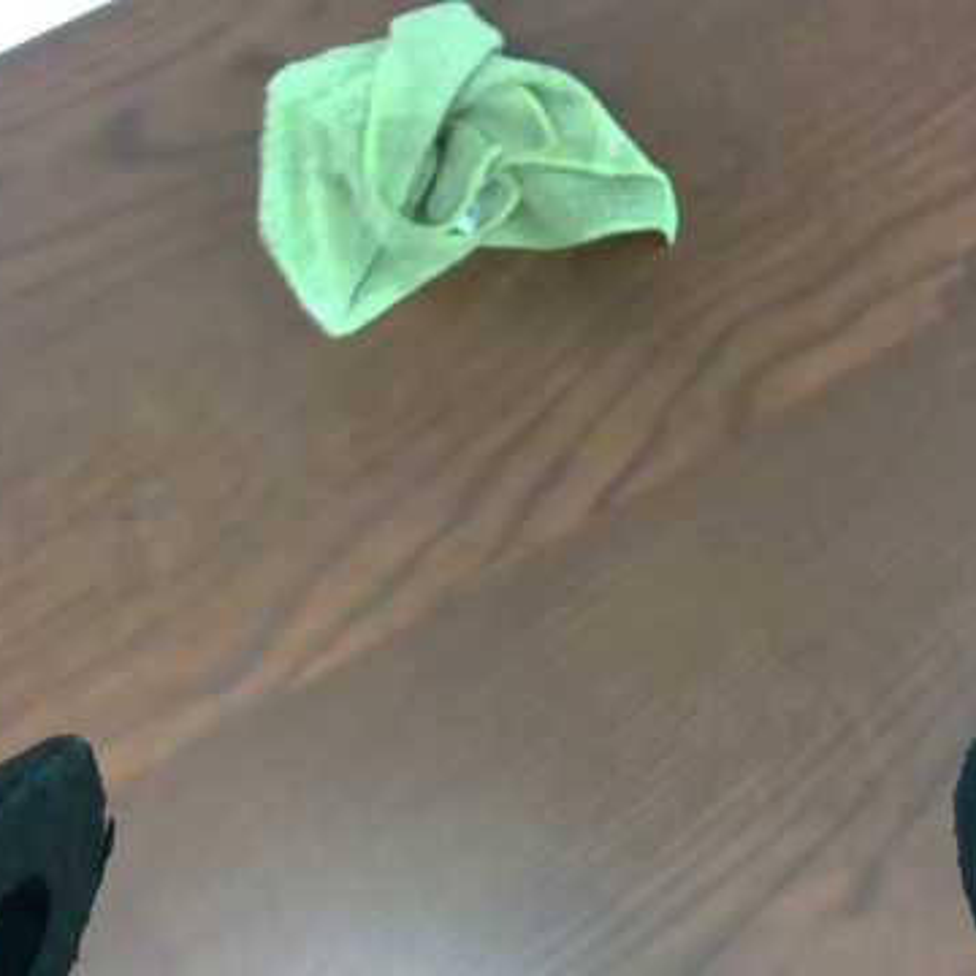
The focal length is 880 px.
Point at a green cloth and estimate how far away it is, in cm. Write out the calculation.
Pixel: (448, 150)
Edges: (262, 206), (600, 108)
Size in pixels = sqrt((600 - 262)^2 + (206 - 108)^2) = 352 px
True size: about 15.2 cm
Depth = focal length * true size / size in pixels = 880 * 15.2 / 352 = 38.0 cm
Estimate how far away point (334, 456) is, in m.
0.377
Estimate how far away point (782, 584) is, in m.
0.357
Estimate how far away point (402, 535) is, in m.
0.367
